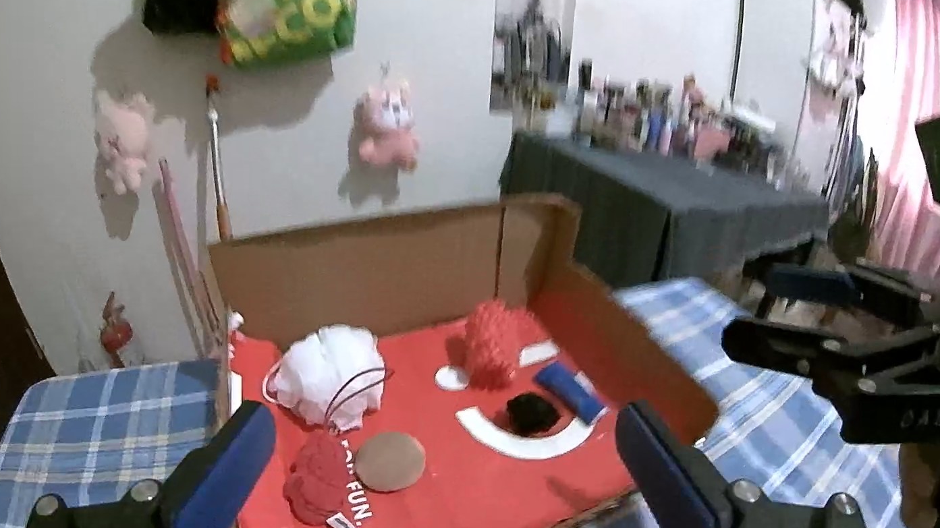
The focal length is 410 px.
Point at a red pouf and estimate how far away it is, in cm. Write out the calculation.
Pixel: (494, 348)
Edges: (491, 388), (494, 299)
Span in the image = √((494 - 491)² + (388 - 299)²) = 89 px
Actual span ≈ 8.4 cm
Depth = focal length · actual span / span in the image = 410 · 8.4 / 89 = 38.7 cm
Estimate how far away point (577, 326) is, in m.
0.43
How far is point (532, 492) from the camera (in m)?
0.28
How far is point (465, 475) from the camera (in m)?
0.30
